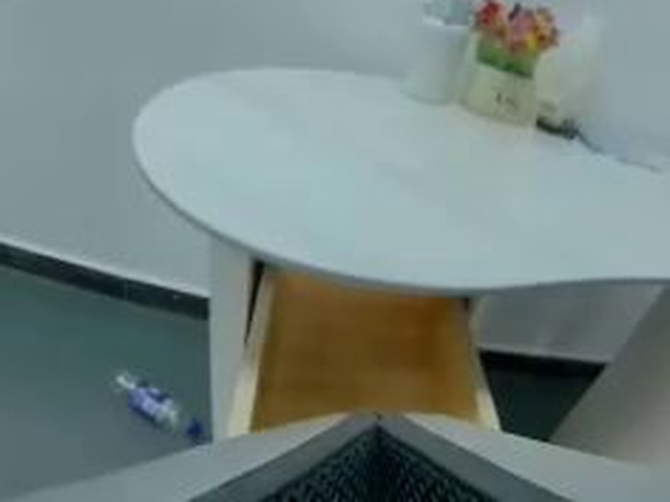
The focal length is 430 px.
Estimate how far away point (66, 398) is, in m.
0.860
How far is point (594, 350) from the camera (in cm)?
114.7
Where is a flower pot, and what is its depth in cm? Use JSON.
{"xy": [498, 95], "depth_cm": 68.6}
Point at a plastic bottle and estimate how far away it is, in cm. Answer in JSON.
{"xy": [149, 401], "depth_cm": 85.6}
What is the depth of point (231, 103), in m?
0.501
